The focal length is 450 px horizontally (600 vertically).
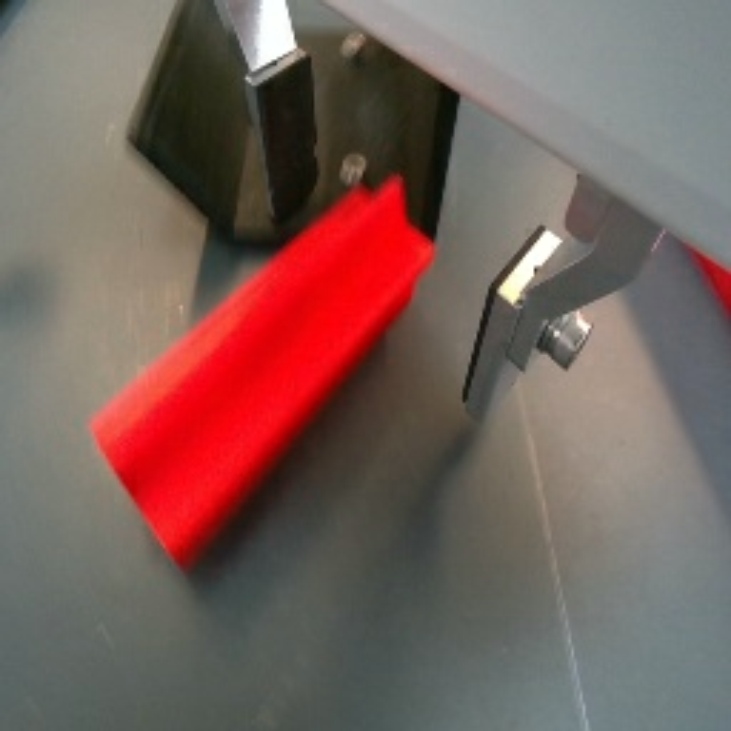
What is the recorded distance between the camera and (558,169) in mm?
200

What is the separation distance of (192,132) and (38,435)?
9.2 cm

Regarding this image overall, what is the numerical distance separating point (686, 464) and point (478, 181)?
0.369 ft

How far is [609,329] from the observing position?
6.28 inches

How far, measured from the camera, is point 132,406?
108mm

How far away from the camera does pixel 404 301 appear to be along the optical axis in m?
0.15

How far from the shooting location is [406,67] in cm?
21.3

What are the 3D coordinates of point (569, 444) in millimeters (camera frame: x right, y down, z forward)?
(66, 18, 138)

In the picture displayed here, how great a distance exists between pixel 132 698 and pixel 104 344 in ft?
0.28

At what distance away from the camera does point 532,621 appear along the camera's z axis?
0.12 m

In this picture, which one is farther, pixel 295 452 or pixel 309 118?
pixel 309 118

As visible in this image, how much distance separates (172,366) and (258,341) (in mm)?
22

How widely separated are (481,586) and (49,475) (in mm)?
125

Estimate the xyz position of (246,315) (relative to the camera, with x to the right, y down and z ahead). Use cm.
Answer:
(-2.8, -1.0, 11.5)

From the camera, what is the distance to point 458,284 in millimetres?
167

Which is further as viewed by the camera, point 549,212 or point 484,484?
point 549,212

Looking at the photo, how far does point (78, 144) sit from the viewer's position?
196mm

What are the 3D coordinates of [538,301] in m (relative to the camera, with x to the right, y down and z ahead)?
(0.043, -0.012, 0.107)

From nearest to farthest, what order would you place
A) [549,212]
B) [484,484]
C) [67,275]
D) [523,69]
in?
[523,69] < [484,484] < [67,275] < [549,212]

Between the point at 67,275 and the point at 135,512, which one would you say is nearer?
the point at 135,512

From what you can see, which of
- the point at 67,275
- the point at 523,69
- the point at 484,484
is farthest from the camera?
the point at 67,275

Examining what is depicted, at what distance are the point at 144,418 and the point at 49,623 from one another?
0.162ft

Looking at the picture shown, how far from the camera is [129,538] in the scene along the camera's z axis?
0.398 feet
